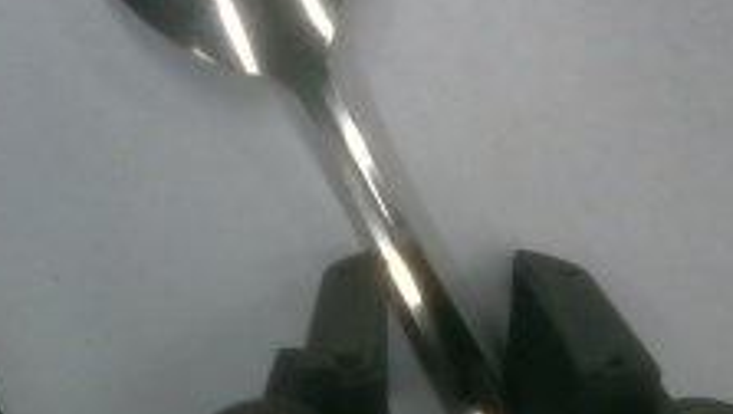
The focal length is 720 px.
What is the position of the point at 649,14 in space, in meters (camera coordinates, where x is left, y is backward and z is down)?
(-0.042, -0.108, -0.029)

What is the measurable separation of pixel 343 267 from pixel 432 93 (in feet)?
0.096

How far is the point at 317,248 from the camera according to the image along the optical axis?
111 mm

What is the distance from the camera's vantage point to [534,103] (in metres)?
0.109

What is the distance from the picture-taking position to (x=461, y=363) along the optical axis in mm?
104

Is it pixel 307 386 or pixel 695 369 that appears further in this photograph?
pixel 695 369

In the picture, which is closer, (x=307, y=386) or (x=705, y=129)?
(x=307, y=386)

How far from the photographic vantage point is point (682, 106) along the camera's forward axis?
0.357 ft

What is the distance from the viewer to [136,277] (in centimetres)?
11.1

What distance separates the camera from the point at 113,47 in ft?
0.357

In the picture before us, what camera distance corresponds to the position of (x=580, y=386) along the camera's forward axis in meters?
0.068

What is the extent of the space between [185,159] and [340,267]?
2.9 centimetres

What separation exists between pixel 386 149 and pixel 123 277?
0.045 m

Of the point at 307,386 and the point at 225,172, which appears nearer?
the point at 307,386

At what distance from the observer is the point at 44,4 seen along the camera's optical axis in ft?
0.356

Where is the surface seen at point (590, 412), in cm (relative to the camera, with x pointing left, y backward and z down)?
(-2.2, -6.8, 2.0)

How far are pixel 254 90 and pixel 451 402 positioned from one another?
0.184 ft

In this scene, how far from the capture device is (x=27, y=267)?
111 mm

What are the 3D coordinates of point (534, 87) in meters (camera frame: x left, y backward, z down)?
(-0.025, -0.109, -0.018)

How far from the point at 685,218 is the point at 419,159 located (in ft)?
0.139

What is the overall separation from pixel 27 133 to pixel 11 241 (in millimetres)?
17
